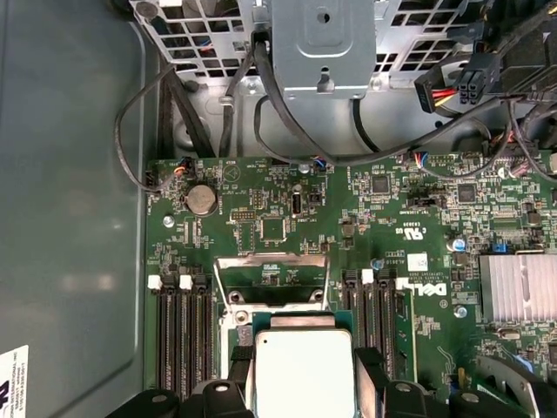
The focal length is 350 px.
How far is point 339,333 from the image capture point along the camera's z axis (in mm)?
146

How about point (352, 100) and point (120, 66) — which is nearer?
point (120, 66)

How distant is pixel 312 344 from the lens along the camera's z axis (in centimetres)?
14.6

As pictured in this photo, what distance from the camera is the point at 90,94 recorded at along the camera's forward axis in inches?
7.09

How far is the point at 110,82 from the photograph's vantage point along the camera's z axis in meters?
0.20

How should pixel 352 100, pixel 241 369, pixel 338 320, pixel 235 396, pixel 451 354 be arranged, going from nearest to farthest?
1. pixel 235 396
2. pixel 241 369
3. pixel 338 320
4. pixel 451 354
5. pixel 352 100

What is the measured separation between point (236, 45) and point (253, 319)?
166mm

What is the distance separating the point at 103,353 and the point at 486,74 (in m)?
0.24

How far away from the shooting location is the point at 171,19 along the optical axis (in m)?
0.19

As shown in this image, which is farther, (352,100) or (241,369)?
(352,100)

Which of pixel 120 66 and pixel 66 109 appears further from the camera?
pixel 120 66

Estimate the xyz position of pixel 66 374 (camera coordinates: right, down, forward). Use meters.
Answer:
(-0.097, 0.074, 0.156)

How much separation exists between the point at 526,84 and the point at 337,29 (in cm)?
10.5

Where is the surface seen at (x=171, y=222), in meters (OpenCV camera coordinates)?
(-0.074, 0.006, 0.238)

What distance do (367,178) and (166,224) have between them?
0.468 feet

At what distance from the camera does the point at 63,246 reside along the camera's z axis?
0.16m

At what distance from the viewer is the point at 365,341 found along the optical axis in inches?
8.82

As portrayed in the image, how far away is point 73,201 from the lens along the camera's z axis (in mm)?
164

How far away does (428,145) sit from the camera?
0.25 metres

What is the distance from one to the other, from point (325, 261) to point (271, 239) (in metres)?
0.04

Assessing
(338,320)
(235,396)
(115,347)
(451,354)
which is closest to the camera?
(235,396)

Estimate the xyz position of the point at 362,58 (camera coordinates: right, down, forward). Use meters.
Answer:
(0.039, -0.073, 0.161)

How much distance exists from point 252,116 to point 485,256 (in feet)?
0.62
